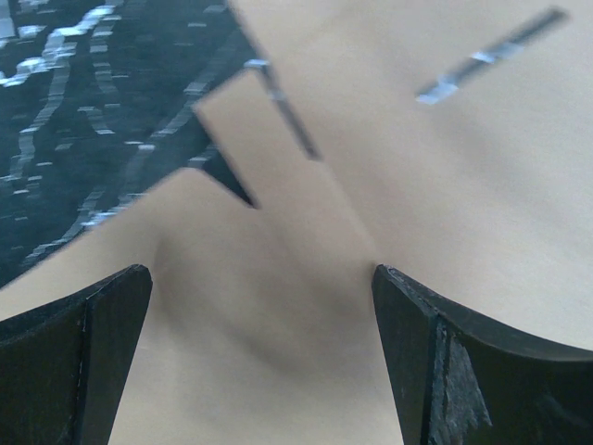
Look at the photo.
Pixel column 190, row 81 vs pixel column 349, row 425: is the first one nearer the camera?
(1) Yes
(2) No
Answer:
(1) Yes
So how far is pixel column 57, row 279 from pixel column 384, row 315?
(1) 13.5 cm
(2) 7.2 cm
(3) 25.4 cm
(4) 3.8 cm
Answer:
(1) 13.5 cm
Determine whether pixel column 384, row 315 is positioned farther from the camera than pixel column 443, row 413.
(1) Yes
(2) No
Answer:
(1) Yes
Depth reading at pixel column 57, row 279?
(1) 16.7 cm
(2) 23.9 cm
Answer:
(1) 16.7 cm
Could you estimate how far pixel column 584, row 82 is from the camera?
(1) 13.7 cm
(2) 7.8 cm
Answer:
(1) 13.7 cm
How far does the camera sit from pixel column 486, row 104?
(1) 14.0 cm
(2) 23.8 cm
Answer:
(1) 14.0 cm
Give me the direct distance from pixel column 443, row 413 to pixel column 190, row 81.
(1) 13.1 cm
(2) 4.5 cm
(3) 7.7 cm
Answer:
(1) 13.1 cm
